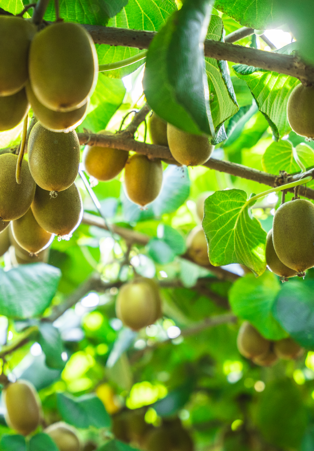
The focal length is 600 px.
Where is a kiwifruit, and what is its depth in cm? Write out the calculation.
Position in the image: (62, 66)
Edges: (62, 21), (62, 111)
Apparent span = 111 - 21 = 90 px
True span ≈ 6.0 cm
Depth = focal length * true span / apparent span = 600 * 6.0 / 90 = 40.0 cm
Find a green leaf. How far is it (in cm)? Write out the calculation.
Position in the image: (233, 231)
Edges: (215, 192), (256, 275)
Apparent span = sqrt((256 - 215)^2 + (275 - 192)^2) = 93 px
True span ≈ 9.3 cm
Depth = focal length * true span / apparent span = 600 * 9.3 / 93 = 60.0 cm
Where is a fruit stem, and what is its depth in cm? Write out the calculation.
Position in the image: (21, 152)
Edges: (17, 182), (27, 114)
Apparent span = sqrt((27 - 17)^2 + (182 - 114)^2) = 69 px
True span ≈ 5.6 cm
Depth = focal length * true span / apparent span = 600 * 5.6 / 69 = 48.7 cm
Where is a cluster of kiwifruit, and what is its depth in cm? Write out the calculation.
Position in the image: (265, 346)
Edges: (236, 339), (300, 355)
Apparent span = sqrt((300 - 236)^2 + (355 - 339)^2) = 66 px
True span ≈ 10.7 cm
Depth = focal length * true span / apparent span = 600 * 10.7 / 66 = 97.3 cm
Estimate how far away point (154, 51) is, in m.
0.40
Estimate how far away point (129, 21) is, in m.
0.55
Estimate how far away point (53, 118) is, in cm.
42.5
